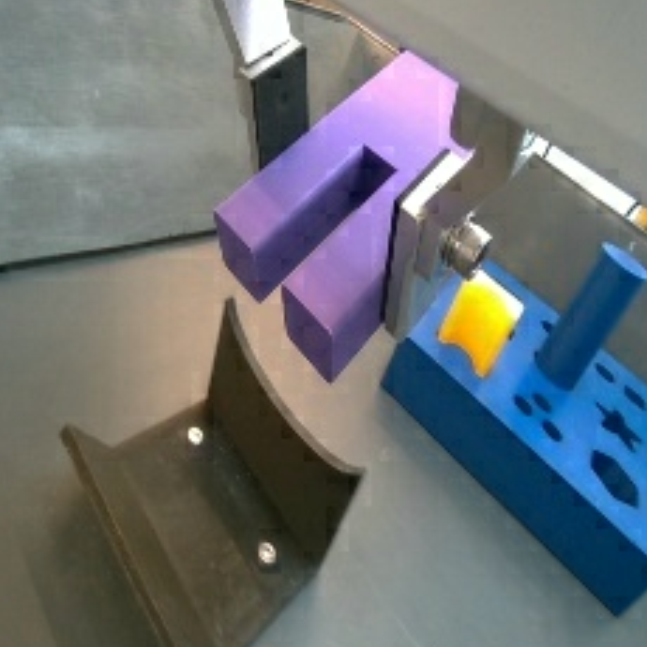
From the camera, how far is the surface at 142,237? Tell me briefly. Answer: It's roughly 40.1 cm from the lens.
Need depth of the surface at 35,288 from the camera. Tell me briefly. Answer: Roughly 33.0 cm from the viewpoint.
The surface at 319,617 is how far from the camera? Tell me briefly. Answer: Somewhere near 25.5 cm.
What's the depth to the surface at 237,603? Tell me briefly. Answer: Looks like 23.7 cm.
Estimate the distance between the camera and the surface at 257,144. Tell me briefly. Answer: Around 15.2 cm.
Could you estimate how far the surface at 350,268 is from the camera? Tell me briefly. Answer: Approximately 12.9 cm.
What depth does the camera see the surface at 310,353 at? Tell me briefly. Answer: 13.4 cm or so.
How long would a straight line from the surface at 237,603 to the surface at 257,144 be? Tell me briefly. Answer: Around 18.3 cm.
